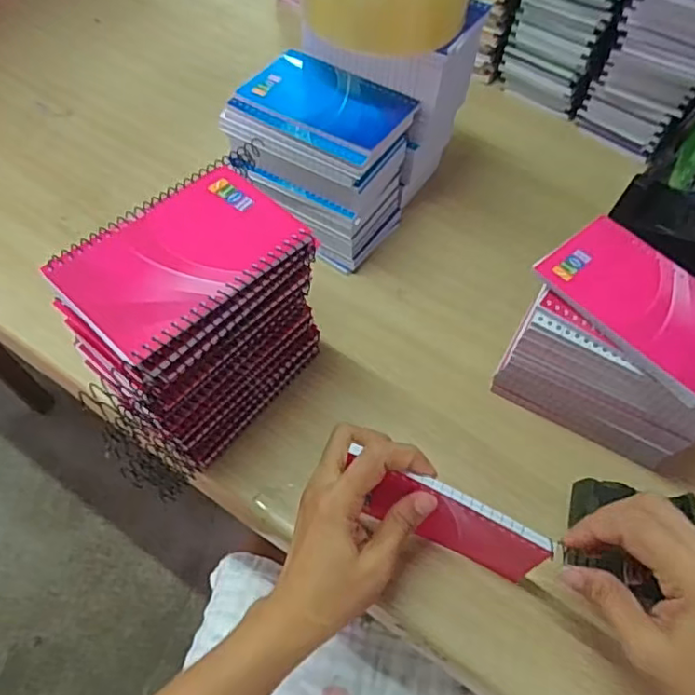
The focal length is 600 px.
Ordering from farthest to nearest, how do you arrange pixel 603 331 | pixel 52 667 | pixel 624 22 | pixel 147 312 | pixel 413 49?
pixel 52 667
pixel 624 22
pixel 413 49
pixel 603 331
pixel 147 312

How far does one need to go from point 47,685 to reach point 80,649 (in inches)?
3.34

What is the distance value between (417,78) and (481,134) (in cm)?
20.0

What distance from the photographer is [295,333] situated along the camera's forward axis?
0.44m

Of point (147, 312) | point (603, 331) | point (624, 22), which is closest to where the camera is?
point (147, 312)

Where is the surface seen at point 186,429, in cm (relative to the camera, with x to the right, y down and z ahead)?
(-10.4, 5.3, 39.0)

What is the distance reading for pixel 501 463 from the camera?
0.45 meters

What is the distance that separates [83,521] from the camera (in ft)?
4.39

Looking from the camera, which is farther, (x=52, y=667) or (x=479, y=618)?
(x=52, y=667)

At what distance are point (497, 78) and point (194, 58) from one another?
1.200 ft

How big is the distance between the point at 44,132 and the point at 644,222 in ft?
1.99

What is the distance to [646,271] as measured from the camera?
40.5cm

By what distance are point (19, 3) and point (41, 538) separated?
104.1 centimetres

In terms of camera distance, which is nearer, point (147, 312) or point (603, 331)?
point (147, 312)

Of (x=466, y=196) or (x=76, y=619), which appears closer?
(x=466, y=196)

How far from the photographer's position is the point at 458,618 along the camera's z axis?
39.1 centimetres

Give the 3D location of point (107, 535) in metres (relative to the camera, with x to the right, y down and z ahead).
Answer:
(-0.523, 0.409, 1.316)

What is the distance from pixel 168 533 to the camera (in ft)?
4.42

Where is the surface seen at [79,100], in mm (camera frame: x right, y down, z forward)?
(-305, -281, 687)

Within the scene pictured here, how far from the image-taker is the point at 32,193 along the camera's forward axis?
59.1 centimetres

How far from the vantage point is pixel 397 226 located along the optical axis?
1.905 feet

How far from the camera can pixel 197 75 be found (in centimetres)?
72.1

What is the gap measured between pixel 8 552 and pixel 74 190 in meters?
0.99
